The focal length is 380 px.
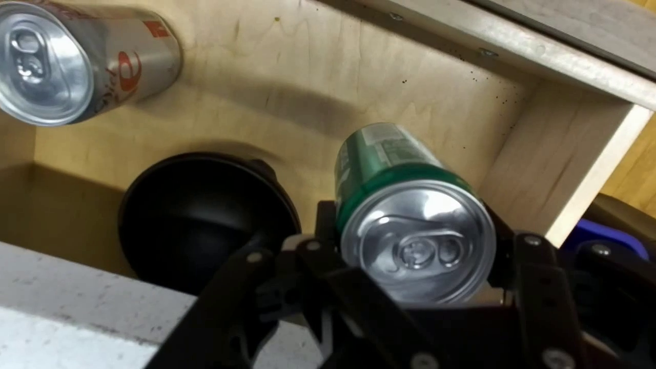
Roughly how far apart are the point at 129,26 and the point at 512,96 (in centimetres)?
24.8

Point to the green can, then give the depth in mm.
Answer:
(376,148), 165 mm

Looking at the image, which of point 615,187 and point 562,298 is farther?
point 615,187

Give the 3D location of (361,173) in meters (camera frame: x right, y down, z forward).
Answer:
(0.012, -0.004, 0.149)

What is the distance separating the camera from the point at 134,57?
19.8 cm

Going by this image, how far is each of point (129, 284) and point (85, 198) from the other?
6.46 inches

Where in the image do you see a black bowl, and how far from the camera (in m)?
(200, 216), 0.251 m

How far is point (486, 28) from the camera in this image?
6.90 inches

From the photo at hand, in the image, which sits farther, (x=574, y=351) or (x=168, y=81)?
(x=168, y=81)

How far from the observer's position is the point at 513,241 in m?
0.127

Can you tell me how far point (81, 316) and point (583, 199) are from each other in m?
0.248

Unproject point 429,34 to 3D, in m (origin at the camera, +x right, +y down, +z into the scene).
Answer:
(0.067, -0.101, 0.254)

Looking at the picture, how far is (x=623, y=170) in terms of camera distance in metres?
1.023

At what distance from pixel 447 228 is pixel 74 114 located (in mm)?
173

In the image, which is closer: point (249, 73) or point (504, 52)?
point (504, 52)

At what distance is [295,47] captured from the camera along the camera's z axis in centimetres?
25.9

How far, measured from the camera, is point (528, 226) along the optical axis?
22.1 centimetres

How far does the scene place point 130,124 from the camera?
281mm

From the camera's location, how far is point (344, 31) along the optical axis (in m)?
0.254
